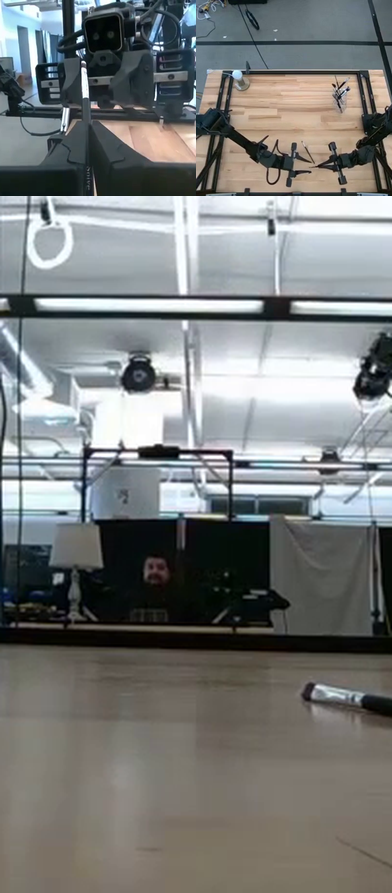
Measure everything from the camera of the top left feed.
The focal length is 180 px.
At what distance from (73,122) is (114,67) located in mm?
452

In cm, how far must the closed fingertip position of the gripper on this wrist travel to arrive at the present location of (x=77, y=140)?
3.3

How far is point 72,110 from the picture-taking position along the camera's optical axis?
0.651 m

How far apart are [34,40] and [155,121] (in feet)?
17.093

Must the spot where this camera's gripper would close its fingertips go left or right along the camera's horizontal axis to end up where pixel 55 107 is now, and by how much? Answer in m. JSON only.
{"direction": "left", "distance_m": 0.173}

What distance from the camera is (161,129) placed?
1.925 feet

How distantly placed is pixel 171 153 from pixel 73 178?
0.479 meters

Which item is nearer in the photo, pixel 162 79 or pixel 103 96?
pixel 162 79

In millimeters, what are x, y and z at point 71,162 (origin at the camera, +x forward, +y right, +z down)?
(59, -9, 22)

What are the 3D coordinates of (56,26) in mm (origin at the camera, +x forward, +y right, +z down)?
(5067, -1227, -2106)

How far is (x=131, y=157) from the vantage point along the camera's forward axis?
0.066 meters

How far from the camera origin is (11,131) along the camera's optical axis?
7.610 feet

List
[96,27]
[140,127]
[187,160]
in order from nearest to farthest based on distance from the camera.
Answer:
1. [96,27]
2. [187,160]
3. [140,127]

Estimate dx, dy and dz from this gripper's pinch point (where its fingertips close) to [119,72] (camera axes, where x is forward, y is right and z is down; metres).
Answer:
(0.056, 0.026, -0.042)

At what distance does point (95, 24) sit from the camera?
209 mm

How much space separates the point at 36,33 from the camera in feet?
16.660

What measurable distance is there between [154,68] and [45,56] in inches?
212.86

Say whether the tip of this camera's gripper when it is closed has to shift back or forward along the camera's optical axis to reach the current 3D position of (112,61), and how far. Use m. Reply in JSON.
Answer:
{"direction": "forward", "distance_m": 0.102}

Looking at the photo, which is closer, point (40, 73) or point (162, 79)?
point (162, 79)

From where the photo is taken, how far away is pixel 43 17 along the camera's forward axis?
194.52 inches

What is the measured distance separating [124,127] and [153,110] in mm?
146

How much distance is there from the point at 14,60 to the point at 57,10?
191.2 centimetres

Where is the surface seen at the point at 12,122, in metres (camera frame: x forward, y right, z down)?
(2.615, -1.353, 0.393)

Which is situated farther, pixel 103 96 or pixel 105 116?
pixel 105 116

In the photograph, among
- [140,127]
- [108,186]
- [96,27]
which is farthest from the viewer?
[140,127]

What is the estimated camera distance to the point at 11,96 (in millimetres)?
665

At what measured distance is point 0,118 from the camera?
2780mm
